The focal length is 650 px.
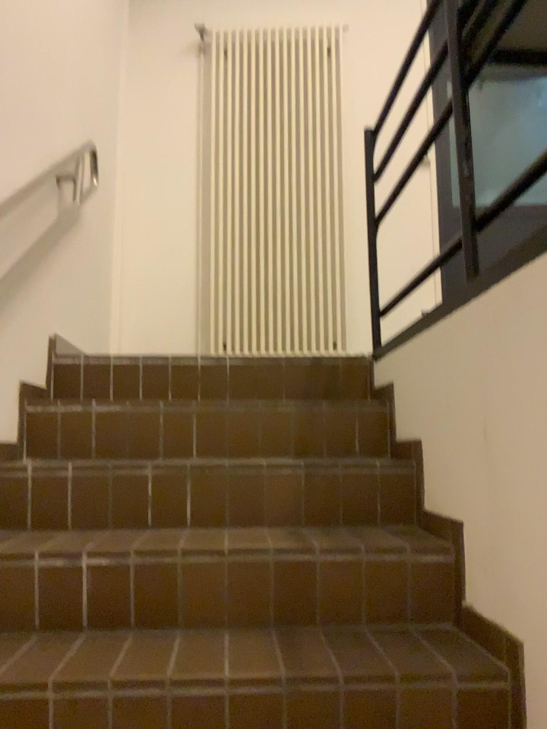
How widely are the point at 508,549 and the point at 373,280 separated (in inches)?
55.5

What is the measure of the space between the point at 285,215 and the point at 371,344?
1400 millimetres

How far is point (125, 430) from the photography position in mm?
2042

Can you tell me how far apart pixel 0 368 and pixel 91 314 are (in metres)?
1.28

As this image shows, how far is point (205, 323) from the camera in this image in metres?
3.54

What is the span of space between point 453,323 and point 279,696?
885mm

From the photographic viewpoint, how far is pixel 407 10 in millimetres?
3709

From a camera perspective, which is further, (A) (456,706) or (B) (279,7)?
(B) (279,7)

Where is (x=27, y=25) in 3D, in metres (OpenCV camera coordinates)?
(-0.79, -1.09, 2.06)

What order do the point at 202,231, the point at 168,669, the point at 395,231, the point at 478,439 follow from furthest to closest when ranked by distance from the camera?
the point at 202,231
the point at 395,231
the point at 478,439
the point at 168,669

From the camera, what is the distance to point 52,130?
2.33 meters

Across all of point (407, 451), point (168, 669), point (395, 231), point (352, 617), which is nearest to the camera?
point (168, 669)

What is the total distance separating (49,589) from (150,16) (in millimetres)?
3499

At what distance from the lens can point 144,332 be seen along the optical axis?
3.55m

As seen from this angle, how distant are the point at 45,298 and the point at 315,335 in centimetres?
156

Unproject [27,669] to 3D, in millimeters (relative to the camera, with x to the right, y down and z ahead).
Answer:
(-445, 551, 1179)

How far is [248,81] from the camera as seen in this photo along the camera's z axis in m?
3.68

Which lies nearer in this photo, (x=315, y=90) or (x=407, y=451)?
(x=407, y=451)

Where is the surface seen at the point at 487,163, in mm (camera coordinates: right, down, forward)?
(1263, -1187, 3820)

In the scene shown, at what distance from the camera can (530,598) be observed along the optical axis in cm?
115

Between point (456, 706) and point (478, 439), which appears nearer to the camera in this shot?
point (456, 706)

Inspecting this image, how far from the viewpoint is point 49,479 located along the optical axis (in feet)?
5.75

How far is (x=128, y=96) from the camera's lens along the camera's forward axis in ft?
12.3
